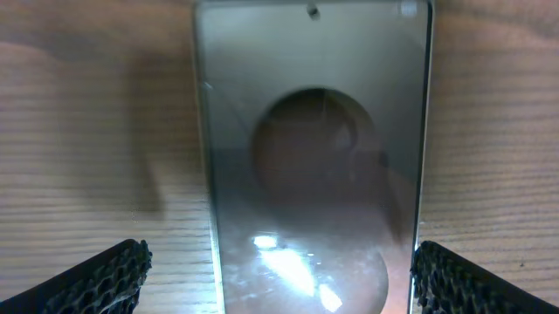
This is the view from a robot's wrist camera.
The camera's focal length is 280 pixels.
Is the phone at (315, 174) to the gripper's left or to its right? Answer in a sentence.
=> Compared with the jaws, the phone at (315, 174) is off to the right.
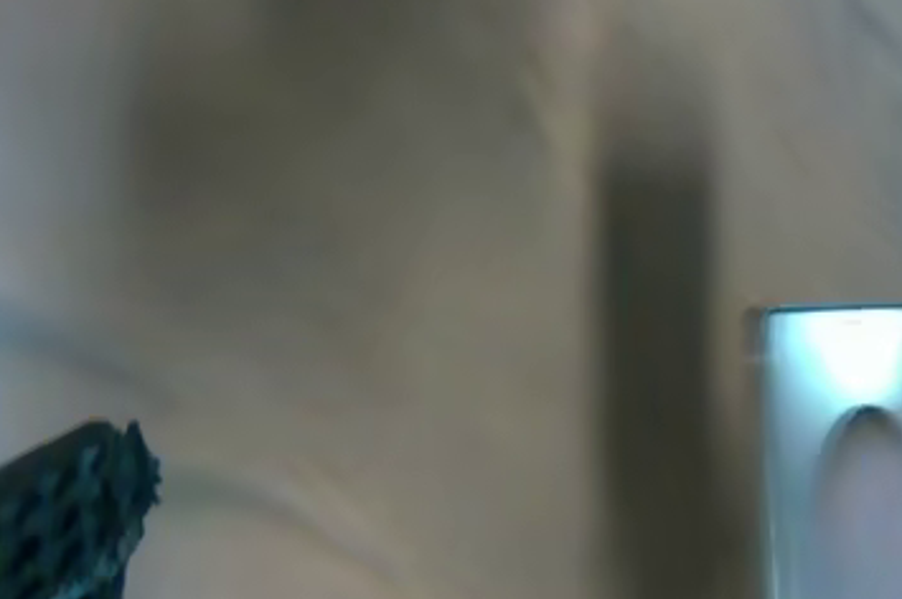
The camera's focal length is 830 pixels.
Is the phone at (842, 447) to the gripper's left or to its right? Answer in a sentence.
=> Compared with the jaws, the phone at (842, 447) is off to the right.
